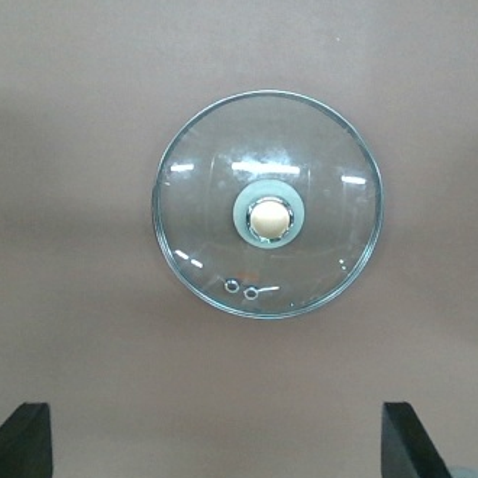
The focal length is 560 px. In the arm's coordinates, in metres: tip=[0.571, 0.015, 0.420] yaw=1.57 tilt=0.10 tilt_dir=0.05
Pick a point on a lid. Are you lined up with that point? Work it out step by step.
Lid: at (267, 193)
Spot straight below the gripper: (241, 190)
Error right in the picture ≈ 0.025 m
Error up in the picture ≈ -0.002 m
Picture right, in the arm's axes = (cos(yaw), sin(yaw)) = (cos(1.57), sin(1.57)) = (0.001, 1.000)
Picture up, in the arm's axes = (-sin(yaw), cos(yaw)) = (-1.000, 0.001)
Move = error right × picture right + error up × picture up = 0.025 × (0.001, 1.000) + (-0.002) × (-1.000, 0.001) = (0.002, 0.025) m
Goal = tip + move = (0.571, 0.015) + (0.002, 0.025) = (0.573, 0.040) m
Length of the move = √(0.002² + 0.025²) = 0.025 m
Lined up (within 0.02 m)? 0.025 ≥ 0.02, so no
